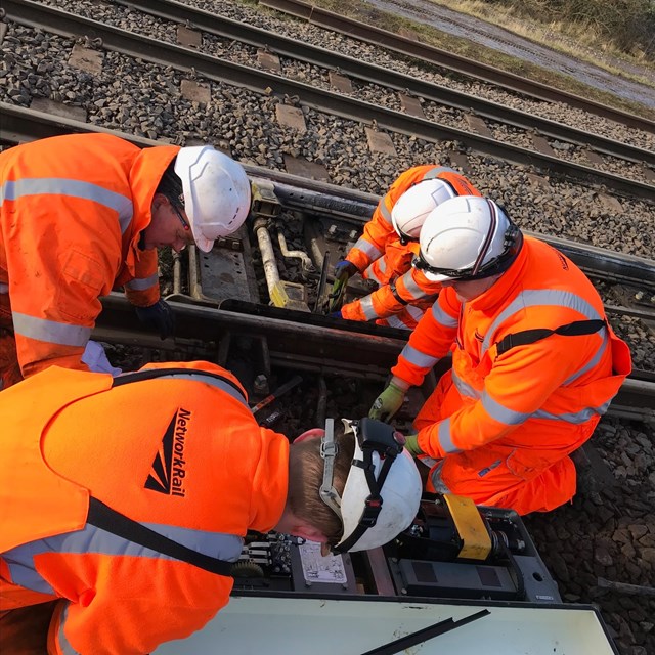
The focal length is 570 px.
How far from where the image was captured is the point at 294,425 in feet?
13.5

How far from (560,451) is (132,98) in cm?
555

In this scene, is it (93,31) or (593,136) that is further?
(593,136)

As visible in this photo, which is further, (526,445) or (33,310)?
(526,445)

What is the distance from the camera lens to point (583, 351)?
311cm

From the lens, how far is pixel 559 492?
3965 mm

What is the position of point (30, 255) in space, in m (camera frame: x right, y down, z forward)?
(-1.34, -0.33, 2.58)

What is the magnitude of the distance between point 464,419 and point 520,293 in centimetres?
82

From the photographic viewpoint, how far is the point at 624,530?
14.0 feet

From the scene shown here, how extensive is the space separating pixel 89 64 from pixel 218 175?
4.74 metres

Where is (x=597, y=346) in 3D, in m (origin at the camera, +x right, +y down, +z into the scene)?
(1.50, 0.11, 3.19)

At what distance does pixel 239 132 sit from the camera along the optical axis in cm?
655

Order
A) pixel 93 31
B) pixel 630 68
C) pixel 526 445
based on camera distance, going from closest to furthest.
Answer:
pixel 526 445 < pixel 93 31 < pixel 630 68

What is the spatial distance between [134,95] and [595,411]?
5621mm

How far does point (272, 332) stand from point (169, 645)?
7.52 feet

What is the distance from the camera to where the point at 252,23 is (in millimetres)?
9141

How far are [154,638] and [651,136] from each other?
13.5m

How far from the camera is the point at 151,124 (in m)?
6.05

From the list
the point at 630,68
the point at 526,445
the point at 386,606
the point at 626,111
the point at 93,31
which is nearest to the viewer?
the point at 386,606

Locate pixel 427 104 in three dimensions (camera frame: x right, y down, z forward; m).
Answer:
(1.57, -3.50, 9.01)

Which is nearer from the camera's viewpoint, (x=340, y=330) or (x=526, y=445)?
(x=526, y=445)

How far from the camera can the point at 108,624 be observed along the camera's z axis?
5.64 feet

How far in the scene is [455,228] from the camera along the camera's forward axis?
3098 mm
